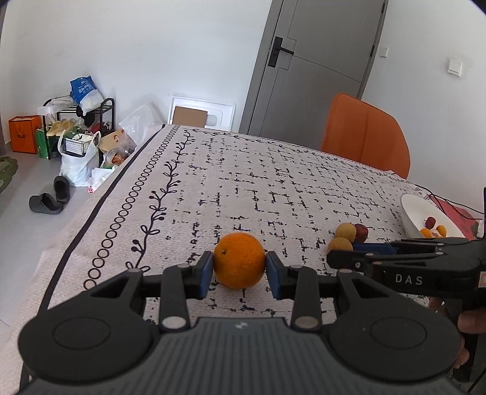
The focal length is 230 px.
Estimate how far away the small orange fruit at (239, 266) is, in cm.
16.0
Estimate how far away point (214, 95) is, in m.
1.507
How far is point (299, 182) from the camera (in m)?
0.342
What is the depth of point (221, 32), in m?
1.224
